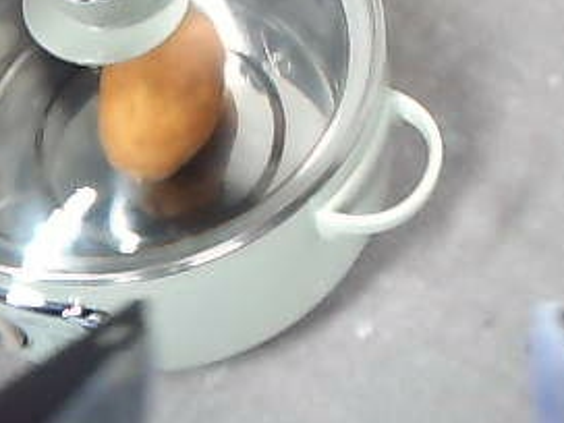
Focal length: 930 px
the surface at column 3, row 171 depth value	0.505 m
straight-line distance the potato located at column 160, row 108 to the surface at column 104, row 162	0.080 m
closest to lens, the potato located at column 160, row 108 or the surface at column 104, row 162	The potato located at column 160, row 108
the surface at column 135, row 166 z distance from camera	0.455 m
